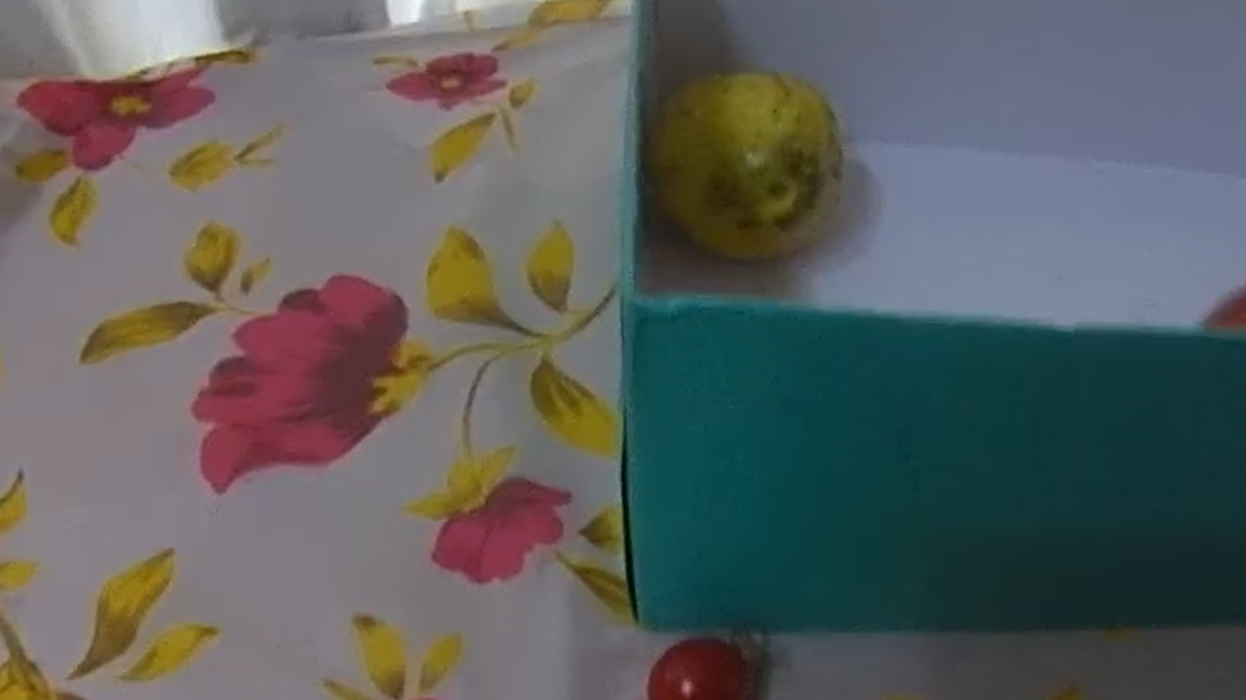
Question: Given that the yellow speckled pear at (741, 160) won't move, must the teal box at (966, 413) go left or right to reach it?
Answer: left

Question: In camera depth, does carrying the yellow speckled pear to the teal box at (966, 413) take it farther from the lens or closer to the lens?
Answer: closer

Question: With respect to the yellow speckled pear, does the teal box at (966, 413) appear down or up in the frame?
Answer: down

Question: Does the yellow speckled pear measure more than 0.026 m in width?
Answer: yes

